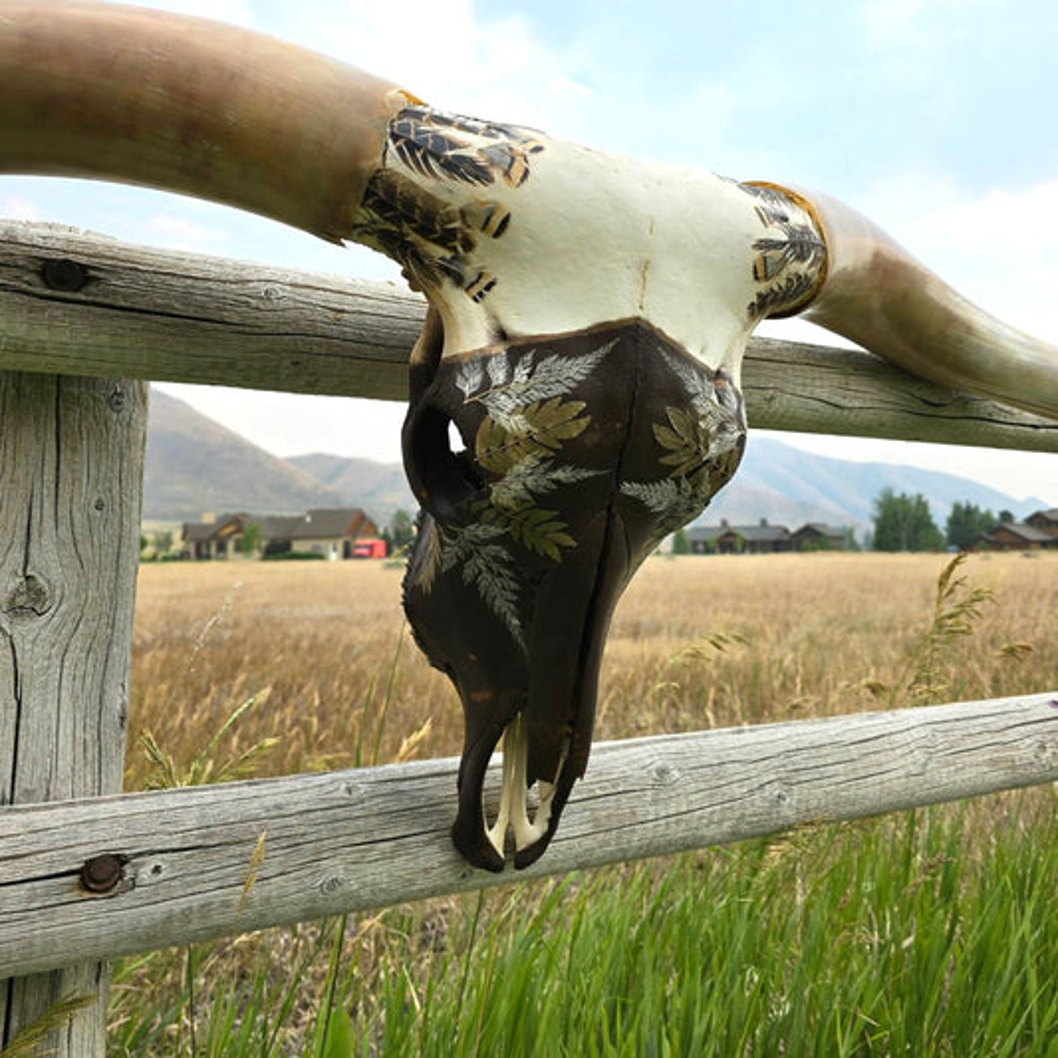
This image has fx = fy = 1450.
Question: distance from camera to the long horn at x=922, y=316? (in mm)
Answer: approximately 1293 mm

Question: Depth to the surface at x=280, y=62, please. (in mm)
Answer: approximately 930 mm

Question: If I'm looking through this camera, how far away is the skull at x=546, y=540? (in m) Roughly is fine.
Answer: approximately 0.98 m

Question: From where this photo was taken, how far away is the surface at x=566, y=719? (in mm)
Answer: approximately 1025 mm

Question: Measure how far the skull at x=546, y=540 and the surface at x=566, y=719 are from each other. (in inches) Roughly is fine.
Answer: approximately 5 in

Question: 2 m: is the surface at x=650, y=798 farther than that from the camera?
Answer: nope

